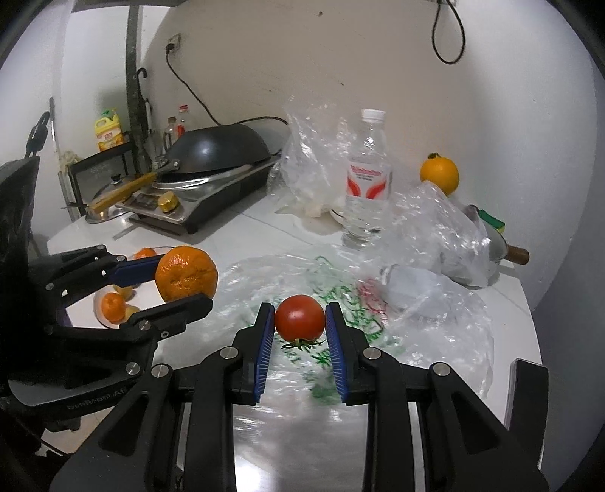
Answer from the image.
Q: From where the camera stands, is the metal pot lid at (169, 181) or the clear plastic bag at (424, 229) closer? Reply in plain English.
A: The clear plastic bag is closer to the camera.
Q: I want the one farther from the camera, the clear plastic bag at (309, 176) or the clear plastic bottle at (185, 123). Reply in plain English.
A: That's the clear plastic bottle.
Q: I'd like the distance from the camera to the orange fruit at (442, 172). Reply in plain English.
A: Looks like 41.1 centimeters.
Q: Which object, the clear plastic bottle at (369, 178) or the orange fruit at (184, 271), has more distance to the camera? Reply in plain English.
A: Farther: the clear plastic bottle
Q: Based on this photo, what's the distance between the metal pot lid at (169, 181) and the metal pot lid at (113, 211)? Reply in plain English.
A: They're about 33.6 centimeters apart.
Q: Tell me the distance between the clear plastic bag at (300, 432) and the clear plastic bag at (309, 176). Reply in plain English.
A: About 33.6 centimeters, straight-line.
